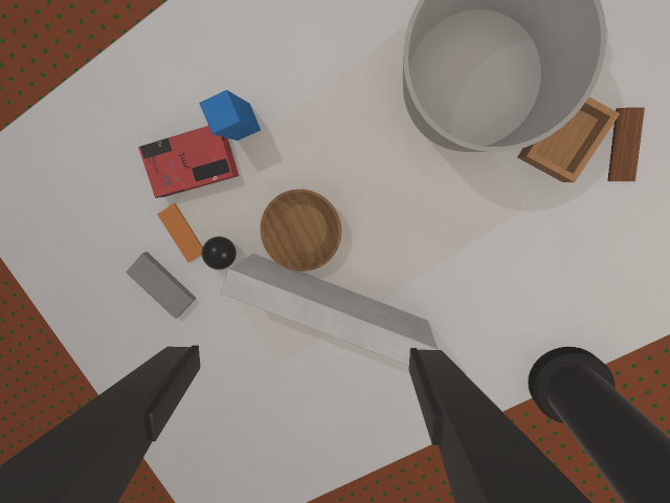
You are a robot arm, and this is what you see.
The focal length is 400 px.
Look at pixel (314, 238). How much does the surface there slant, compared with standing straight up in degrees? 90
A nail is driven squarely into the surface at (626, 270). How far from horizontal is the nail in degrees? 90
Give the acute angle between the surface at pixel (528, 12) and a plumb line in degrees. 4
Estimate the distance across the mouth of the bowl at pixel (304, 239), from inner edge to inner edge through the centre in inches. 3.5
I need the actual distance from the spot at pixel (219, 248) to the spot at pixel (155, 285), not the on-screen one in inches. 4.4
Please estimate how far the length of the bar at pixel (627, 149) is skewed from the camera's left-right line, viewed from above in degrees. 90
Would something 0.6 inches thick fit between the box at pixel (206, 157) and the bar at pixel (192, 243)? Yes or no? no
